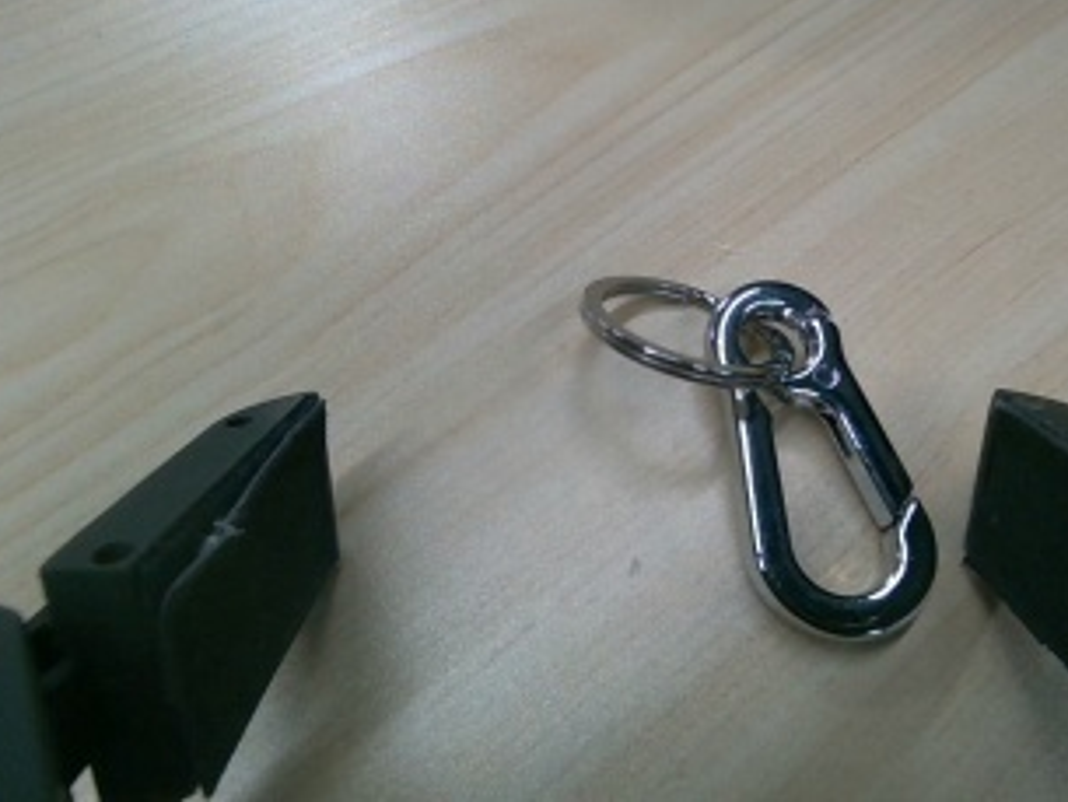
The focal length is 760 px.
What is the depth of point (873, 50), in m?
0.15
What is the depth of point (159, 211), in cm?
12.6
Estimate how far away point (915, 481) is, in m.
0.10
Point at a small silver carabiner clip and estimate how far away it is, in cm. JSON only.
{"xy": [810, 386], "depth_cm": 10.4}
